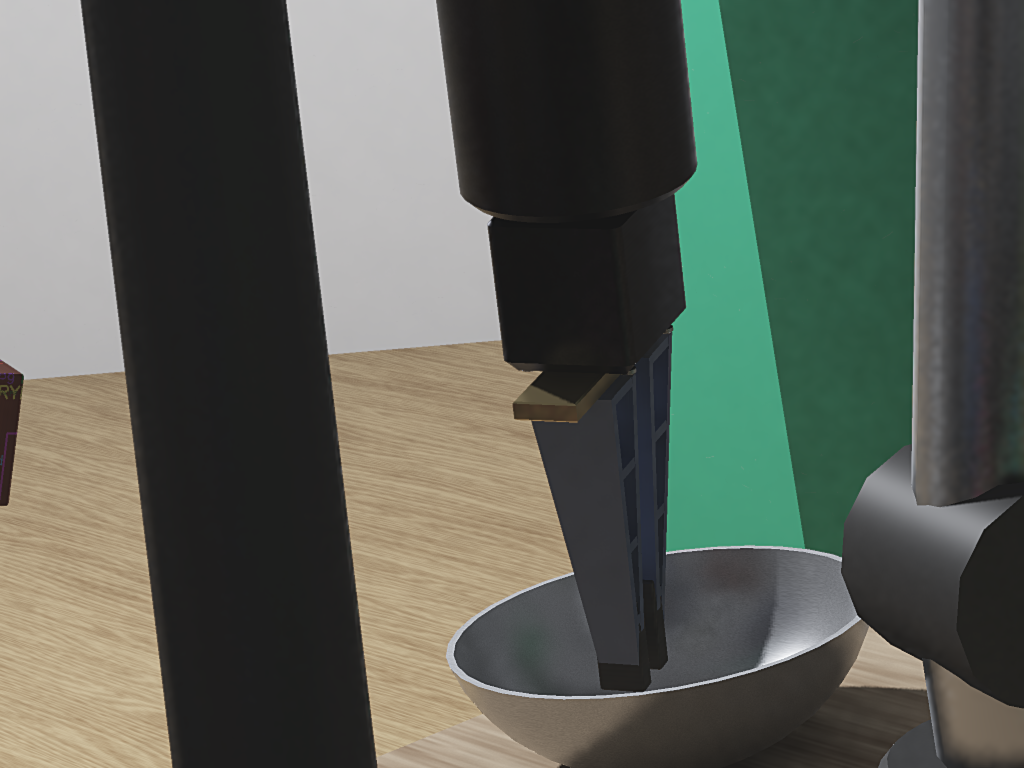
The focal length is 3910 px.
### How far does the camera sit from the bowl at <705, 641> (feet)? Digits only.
5.3

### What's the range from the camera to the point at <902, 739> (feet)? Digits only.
4.6

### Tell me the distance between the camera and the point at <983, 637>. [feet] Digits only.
4.4

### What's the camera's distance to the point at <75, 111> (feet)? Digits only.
16.2

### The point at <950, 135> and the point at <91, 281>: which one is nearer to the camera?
point at <950, 135>

